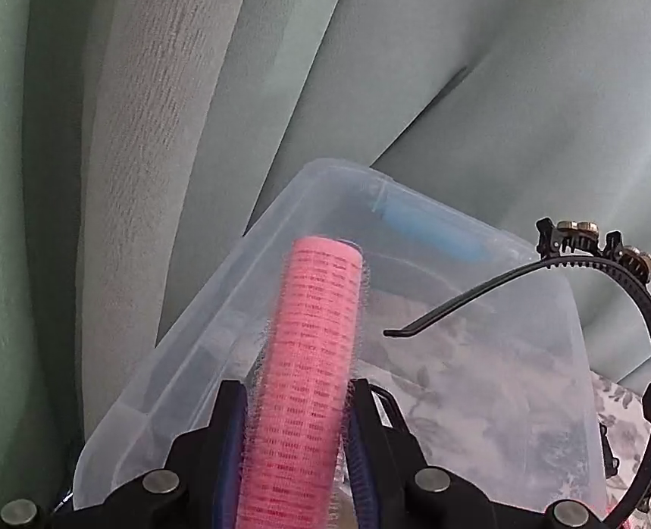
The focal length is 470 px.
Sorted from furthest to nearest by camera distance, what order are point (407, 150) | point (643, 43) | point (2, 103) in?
point (407, 150), point (643, 43), point (2, 103)

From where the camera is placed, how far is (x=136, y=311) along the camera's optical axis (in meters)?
0.199

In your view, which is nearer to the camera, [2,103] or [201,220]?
[2,103]

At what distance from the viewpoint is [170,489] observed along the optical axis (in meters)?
0.072

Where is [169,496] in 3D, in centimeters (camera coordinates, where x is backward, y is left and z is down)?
(-7.0, 2.6, 4.0)

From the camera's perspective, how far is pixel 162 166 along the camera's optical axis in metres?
0.160

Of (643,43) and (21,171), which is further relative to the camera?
(643,43)

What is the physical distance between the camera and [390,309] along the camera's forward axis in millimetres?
392

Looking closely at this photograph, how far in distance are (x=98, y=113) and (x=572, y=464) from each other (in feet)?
0.862

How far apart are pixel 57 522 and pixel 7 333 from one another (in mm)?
218

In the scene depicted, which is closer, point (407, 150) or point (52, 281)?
point (52, 281)

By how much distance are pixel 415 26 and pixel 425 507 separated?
29.9cm

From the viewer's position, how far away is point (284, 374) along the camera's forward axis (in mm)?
112

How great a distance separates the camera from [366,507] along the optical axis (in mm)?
80

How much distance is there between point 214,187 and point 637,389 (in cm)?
55.6

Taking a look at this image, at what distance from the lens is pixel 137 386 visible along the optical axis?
0.147 metres

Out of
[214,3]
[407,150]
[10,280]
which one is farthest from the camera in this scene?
[407,150]

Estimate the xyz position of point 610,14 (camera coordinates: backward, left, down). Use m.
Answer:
(-0.243, -0.200, -0.171)

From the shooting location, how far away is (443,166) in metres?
0.368

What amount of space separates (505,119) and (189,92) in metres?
0.261

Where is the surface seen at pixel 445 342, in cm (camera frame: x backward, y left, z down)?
(-46.6, -12.5, 7.9)

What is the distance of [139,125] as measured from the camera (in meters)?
0.147

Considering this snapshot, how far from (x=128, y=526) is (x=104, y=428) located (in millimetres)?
81
